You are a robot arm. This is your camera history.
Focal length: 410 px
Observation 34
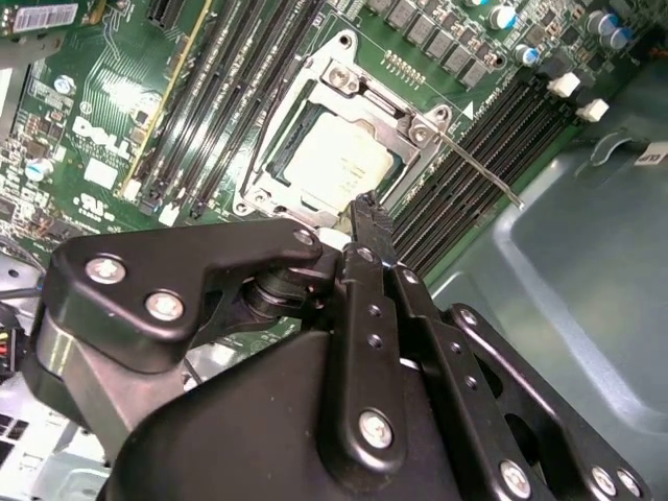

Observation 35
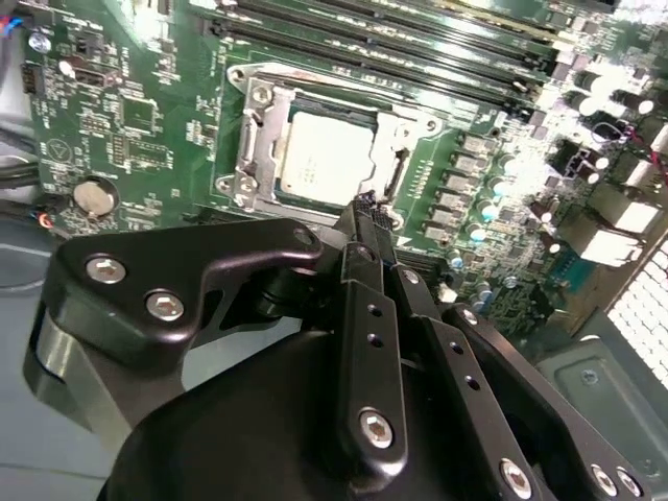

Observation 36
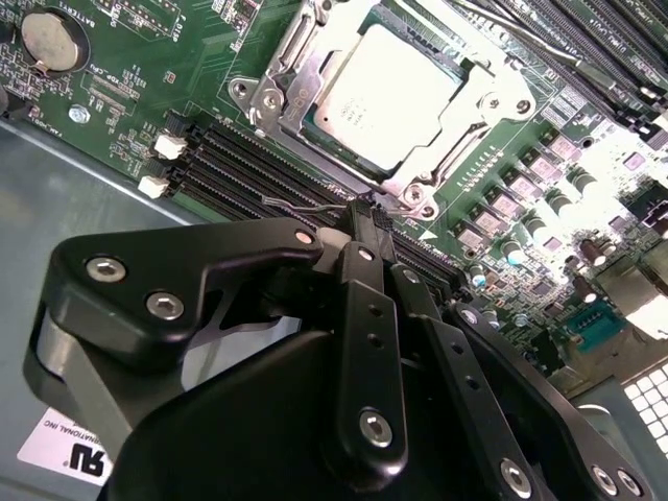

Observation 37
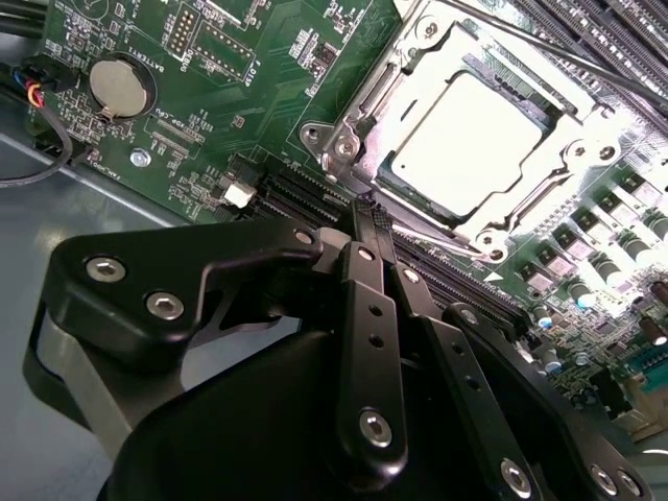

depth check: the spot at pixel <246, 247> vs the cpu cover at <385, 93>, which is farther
The cpu cover at <385, 93>
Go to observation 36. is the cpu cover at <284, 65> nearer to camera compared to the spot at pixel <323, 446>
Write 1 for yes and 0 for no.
0
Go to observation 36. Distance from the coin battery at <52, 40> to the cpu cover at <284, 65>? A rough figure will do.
9 centimetres
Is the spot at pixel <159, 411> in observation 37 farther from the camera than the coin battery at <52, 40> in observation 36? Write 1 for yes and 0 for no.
0
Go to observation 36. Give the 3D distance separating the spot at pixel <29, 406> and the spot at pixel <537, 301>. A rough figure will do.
21 centimetres
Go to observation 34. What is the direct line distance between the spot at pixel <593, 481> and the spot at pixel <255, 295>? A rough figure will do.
8 centimetres
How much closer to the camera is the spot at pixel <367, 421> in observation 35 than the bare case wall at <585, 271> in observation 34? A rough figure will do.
11 centimetres
